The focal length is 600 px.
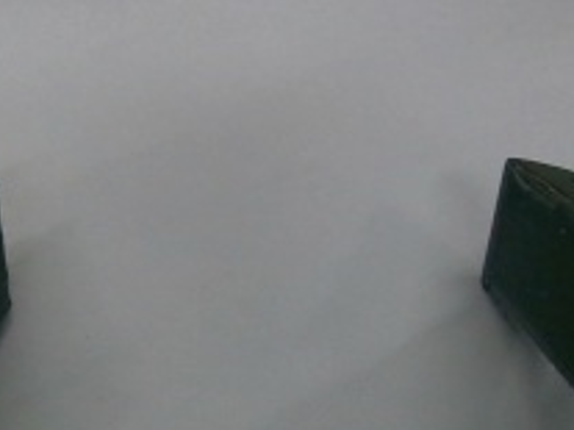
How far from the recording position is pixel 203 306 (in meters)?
0.102

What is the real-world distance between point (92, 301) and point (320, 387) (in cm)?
4.0

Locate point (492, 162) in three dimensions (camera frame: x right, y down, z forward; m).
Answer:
(0.041, -0.011, 0.127)

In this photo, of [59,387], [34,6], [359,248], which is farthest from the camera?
[34,6]

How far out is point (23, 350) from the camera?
94 millimetres

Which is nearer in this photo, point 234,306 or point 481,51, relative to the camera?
point 234,306

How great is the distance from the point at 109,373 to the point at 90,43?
7.6 cm

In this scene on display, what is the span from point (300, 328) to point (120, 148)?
1.97 inches

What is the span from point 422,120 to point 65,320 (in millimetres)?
82

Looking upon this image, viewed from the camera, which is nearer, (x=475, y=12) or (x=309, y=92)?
(x=309, y=92)

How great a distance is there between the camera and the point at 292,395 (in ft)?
0.318

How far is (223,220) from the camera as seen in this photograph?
11.2cm

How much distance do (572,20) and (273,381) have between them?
11.7cm

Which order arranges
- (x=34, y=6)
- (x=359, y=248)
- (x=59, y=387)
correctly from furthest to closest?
(x=34, y=6), (x=359, y=248), (x=59, y=387)

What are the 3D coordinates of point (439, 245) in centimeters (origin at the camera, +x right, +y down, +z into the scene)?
(2.7, 0.6, 11.5)

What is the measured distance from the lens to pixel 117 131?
0.120 meters

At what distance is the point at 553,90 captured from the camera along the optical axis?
14.0 cm

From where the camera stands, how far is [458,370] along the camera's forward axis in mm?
103

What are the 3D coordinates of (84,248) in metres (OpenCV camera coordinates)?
(-0.037, 0.006, 0.105)

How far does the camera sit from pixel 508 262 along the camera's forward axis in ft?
0.313

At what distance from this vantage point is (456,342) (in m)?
0.106

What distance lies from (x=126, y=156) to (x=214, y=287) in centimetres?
3.3
